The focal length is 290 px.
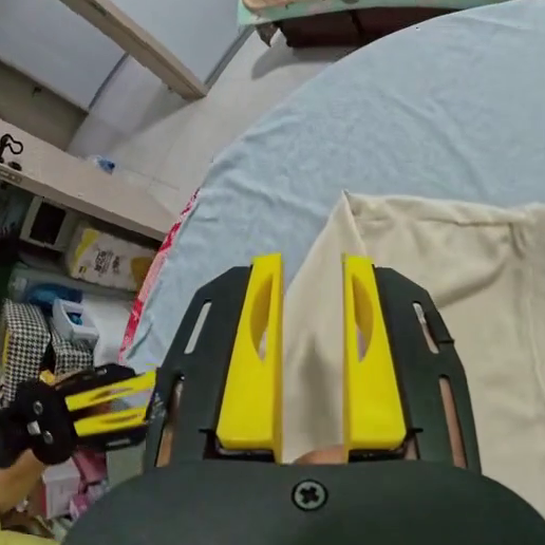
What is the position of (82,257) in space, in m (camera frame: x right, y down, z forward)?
(-0.953, -0.075, 1.323)

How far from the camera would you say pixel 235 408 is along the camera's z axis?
68mm

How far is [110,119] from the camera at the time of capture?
8.644ft

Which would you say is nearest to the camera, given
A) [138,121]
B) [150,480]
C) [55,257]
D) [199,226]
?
[150,480]

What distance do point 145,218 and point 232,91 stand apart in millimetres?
1101

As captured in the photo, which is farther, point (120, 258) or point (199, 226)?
point (120, 258)

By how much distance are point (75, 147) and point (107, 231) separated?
2329mm

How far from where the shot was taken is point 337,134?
0.333 meters

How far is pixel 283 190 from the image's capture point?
0.355m

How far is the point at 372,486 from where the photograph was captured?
4.4cm

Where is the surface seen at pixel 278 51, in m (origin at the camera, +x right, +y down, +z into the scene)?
(-0.012, -1.511, 1.692)

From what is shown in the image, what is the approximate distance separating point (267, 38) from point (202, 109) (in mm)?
682

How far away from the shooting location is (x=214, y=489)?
4.7 centimetres

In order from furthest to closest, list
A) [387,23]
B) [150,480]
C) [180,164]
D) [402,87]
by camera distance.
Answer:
1. [180,164]
2. [387,23]
3. [402,87]
4. [150,480]

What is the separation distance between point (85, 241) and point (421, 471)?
1.577m

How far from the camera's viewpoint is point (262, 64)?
68.23 inches

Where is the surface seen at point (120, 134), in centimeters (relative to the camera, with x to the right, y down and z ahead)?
(-151.2, -131.3, 251.6)

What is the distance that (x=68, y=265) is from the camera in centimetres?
135.6

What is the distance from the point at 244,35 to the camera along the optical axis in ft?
6.533

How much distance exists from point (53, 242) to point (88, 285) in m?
0.298

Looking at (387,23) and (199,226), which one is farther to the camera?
(387,23)

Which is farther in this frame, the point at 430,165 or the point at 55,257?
the point at 55,257

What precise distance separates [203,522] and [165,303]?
1.319 feet
